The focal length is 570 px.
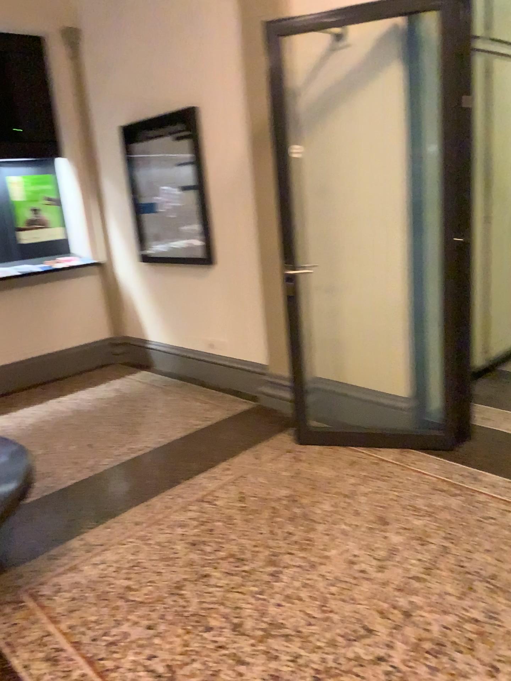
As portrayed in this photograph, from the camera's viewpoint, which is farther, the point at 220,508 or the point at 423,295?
the point at 423,295

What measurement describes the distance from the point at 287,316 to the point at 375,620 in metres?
1.62

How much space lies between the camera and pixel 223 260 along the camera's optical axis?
4156 millimetres

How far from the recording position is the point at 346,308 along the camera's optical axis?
3471 millimetres

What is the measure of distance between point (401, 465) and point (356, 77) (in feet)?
6.84

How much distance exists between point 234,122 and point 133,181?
1.32 meters

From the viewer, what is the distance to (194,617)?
203cm

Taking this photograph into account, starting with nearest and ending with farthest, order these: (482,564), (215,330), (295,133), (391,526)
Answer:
(482,564), (391,526), (295,133), (215,330)

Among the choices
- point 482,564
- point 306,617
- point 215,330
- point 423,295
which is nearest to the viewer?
point 306,617

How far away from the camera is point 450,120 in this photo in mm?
2789

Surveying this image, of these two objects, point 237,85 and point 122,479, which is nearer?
point 122,479

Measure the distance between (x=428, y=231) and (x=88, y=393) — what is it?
2968 mm

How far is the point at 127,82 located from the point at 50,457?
2948 mm

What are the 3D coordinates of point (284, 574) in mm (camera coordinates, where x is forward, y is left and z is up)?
(2207, -119, -943)

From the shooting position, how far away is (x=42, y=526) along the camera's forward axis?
8.90ft

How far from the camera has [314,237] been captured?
11.5ft

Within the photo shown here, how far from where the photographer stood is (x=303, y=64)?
128 inches

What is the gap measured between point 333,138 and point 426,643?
256cm

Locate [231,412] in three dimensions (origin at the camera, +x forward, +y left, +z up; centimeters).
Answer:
(392, 16, -55)

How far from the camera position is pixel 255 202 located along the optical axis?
364 centimetres

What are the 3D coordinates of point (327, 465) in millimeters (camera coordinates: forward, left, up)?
(3043, -393, -713)

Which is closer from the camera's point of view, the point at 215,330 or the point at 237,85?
the point at 237,85

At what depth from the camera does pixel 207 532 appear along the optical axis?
8.32 feet
